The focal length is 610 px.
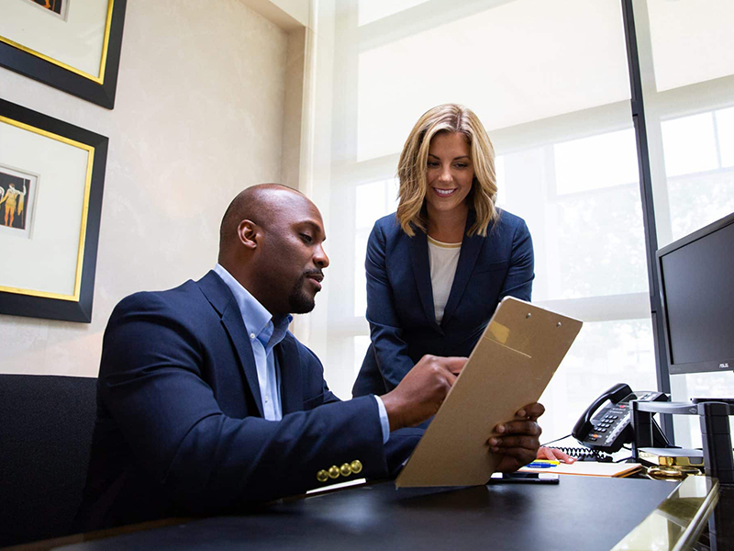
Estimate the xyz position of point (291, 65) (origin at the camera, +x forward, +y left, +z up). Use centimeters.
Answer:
(362, 45, 123)

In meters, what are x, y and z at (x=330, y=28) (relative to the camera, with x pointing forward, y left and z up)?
(3.68, 0.22, 1.48)

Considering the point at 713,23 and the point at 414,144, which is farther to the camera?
the point at 713,23

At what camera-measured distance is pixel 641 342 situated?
2.53 meters

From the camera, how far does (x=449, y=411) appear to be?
2.51 ft

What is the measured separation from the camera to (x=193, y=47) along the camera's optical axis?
305cm

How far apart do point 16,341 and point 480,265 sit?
163cm

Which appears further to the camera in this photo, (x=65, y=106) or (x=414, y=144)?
(x=65, y=106)

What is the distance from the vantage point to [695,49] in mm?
2588

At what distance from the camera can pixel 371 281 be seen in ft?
5.72

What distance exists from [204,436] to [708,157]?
247 cm

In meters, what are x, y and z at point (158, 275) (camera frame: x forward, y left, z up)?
(2.71, 0.92, 0.00)

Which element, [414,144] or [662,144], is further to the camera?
[662,144]

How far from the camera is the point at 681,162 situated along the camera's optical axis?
2.56 metres

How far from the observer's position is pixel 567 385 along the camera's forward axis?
262 cm

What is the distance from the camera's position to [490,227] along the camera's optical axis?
169 centimetres

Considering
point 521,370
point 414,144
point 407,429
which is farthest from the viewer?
point 414,144

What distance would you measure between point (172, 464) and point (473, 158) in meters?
1.21

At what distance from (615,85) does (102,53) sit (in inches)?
87.0

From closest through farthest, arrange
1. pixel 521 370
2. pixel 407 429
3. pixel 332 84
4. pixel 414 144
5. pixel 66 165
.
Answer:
pixel 521 370 < pixel 407 429 < pixel 414 144 < pixel 66 165 < pixel 332 84

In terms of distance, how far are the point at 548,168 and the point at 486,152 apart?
1240 millimetres

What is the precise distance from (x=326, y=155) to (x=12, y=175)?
1727mm

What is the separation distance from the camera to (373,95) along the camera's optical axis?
346 centimetres
